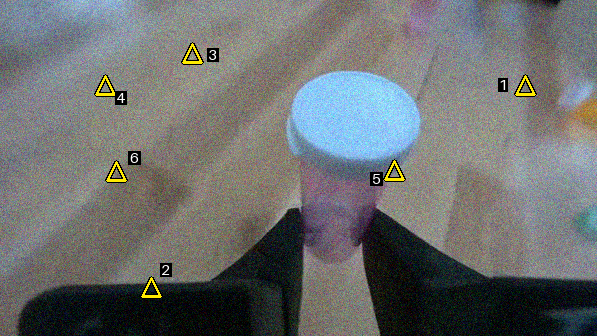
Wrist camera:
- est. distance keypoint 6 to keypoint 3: 4.5 inches
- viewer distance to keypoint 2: 1.4 inches
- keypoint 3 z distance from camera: 8.9 inches
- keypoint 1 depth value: 12.1 inches
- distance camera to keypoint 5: 2.6 inches
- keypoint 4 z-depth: 7.5 inches
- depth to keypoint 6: 6.1 inches
